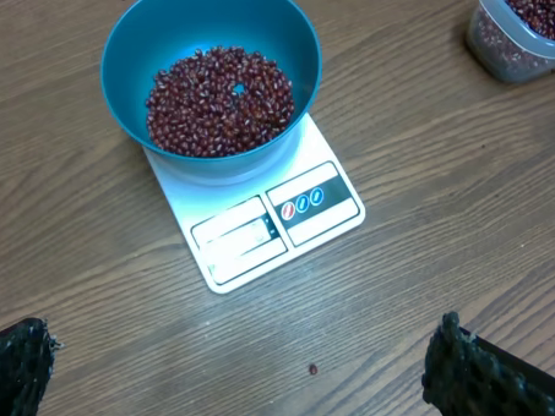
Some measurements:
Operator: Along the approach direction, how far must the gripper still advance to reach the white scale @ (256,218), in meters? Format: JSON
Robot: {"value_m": 0.234}
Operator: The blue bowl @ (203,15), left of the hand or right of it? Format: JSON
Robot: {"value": "left"}
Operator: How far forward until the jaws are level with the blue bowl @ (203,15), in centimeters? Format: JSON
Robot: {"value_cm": 31.8}
